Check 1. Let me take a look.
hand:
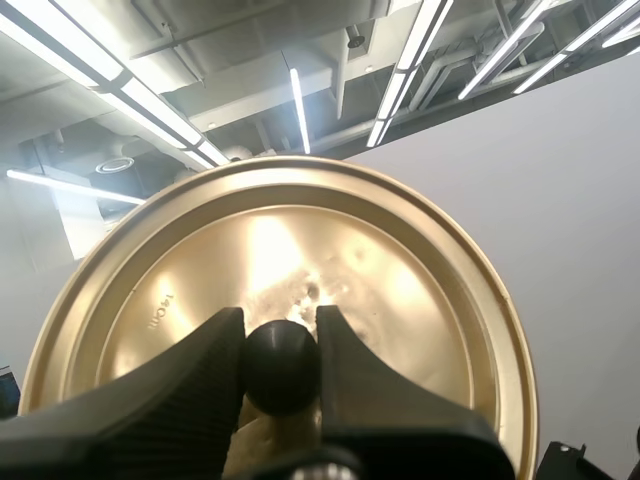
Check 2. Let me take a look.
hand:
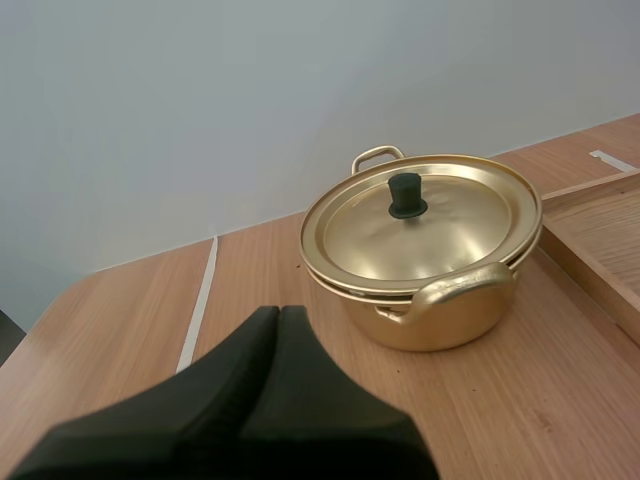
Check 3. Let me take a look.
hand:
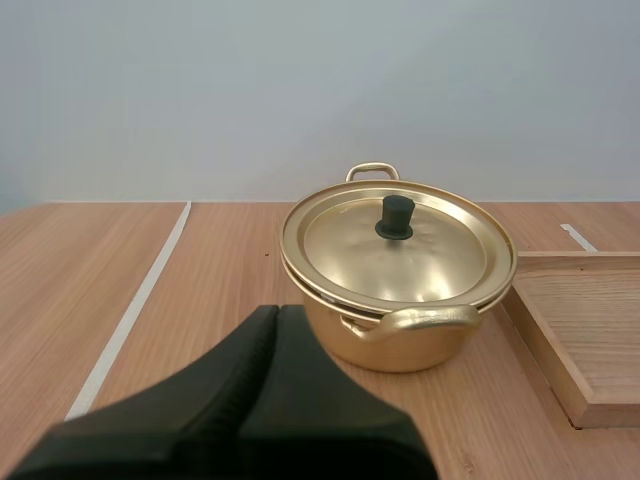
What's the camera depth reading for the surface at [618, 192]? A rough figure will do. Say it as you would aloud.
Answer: fifty-one centimetres
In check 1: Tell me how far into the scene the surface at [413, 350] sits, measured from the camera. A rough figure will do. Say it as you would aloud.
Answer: fifteen centimetres
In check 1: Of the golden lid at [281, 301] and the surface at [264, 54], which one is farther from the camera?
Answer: the surface at [264, 54]
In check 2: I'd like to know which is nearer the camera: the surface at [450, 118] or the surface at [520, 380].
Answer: the surface at [520, 380]
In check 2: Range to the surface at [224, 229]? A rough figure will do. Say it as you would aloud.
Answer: fifty-one centimetres
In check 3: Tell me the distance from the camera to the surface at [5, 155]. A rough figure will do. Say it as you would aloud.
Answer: forty-six centimetres
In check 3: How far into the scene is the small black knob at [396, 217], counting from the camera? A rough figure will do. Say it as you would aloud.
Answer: twenty-eight centimetres
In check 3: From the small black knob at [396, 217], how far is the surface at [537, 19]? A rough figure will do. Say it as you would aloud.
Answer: twenty-nine centimetres
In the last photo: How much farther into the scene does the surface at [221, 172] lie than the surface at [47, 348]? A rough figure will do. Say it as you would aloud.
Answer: nineteen centimetres
